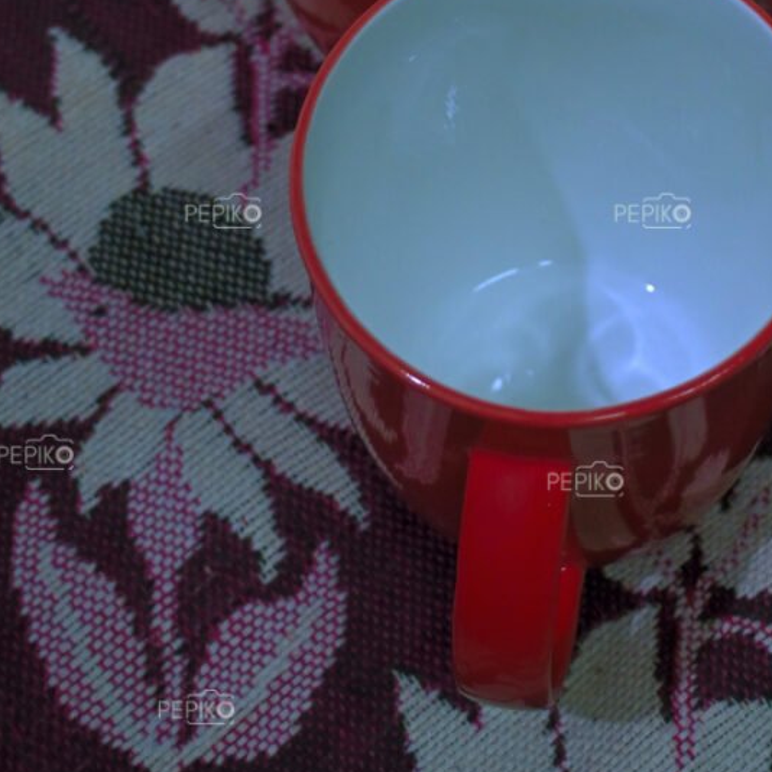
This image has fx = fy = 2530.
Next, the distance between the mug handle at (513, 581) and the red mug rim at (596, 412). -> 2.8 centimeters
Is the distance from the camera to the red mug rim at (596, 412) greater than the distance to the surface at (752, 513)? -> No
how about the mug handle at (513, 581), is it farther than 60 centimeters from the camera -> No
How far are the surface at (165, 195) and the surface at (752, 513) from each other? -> 12.9 centimeters
